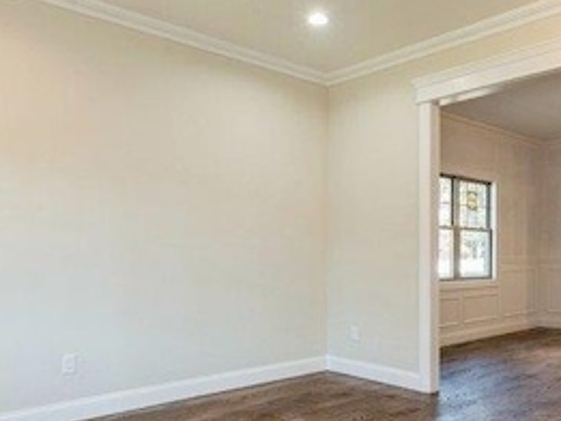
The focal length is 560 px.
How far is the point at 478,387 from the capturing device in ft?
14.2

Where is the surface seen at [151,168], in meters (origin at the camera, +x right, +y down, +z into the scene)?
(-0.90, -0.29, 4.23)

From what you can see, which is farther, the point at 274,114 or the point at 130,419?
the point at 274,114

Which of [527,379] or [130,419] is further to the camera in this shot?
[527,379]

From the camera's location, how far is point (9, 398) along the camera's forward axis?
3570 millimetres

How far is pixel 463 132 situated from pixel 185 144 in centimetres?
376

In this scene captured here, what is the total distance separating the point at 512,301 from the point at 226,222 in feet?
15.5

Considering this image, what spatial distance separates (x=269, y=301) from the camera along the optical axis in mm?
4777

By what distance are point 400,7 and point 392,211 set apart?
5.32 ft

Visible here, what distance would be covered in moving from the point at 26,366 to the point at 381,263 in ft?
8.86

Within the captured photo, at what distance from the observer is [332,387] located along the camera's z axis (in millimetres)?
4458

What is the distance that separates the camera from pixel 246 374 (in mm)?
4564

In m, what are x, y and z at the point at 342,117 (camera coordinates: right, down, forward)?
(0.61, -0.84, 5.15)

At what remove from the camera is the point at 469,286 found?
6659mm

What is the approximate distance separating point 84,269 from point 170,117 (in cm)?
129

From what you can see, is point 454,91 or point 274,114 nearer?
point 454,91

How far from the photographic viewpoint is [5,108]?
12.1 feet

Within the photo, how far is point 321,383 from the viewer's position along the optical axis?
4.61 meters

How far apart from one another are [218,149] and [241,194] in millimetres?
410

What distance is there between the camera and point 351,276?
493 cm

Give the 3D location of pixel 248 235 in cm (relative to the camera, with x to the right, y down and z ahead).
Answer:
(-23, 22, 470)
